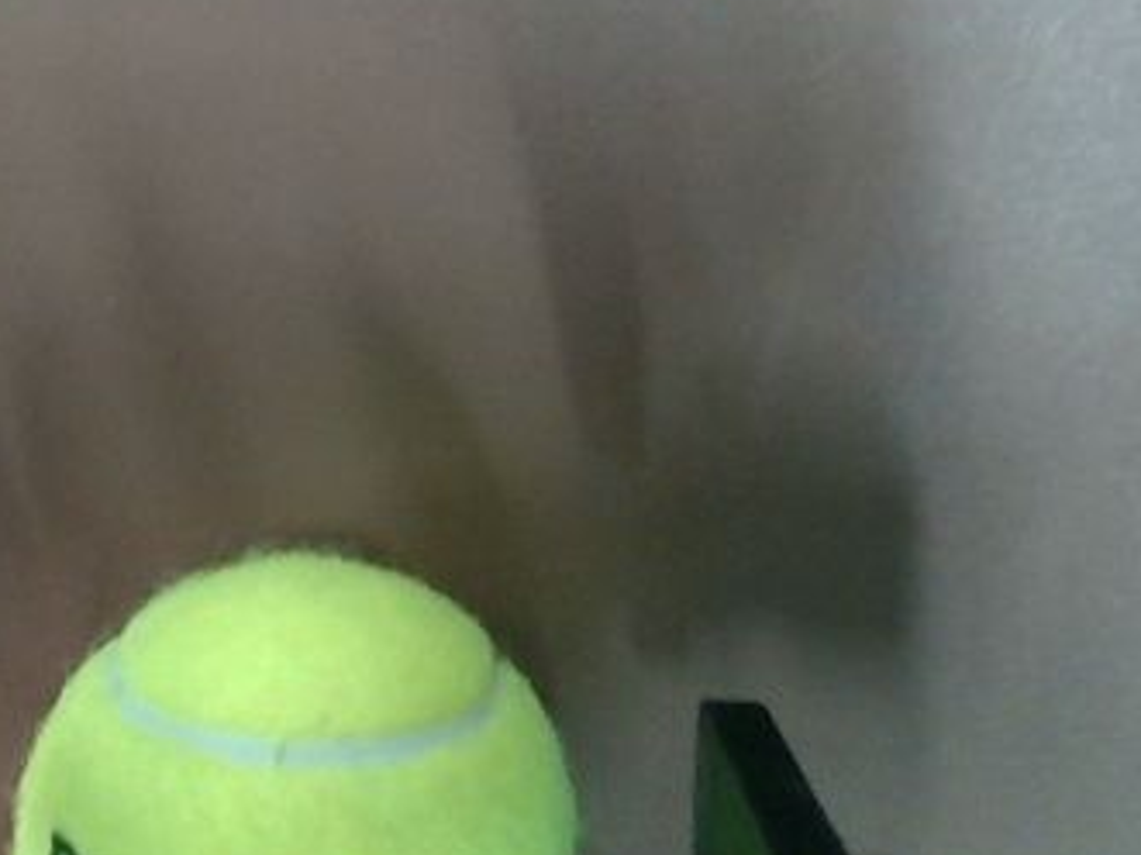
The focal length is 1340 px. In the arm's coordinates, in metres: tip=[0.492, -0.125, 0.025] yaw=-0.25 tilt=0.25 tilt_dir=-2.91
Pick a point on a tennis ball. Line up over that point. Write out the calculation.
Tennis ball: pixel (301, 825)
Going straight down, the gripper lands at: (317, 732)
Error right in the image: about 0.005 m
Error up in the image: about 0.008 m (measured in the arm's xy plane; from this camera angle, the point appears below the landing spot)
Image right, in the arm's axes = (cos(yaw), sin(yaw)) = (cos(-0.25), sin(-0.25)) = (0.969, -0.247)
Image up, in the arm's axes = (-sin(yaw), cos(yaw)) = (0.247, 0.969)
Move = error right * image right + error up * image up = 0.005 * (0.969, -0.247) + 0.008 * (0.247, 0.969) = (0.007, 0.007) m
Target = tip + move = (0.492, -0.125) + (0.007, 0.007) = (0.499, -0.118) m
Distance to move = sqrt(0.007^2 + 0.007^2) = 0.010 m
Lined up before the move (within 0.02 m)? 0.010 < 0.02, so yes
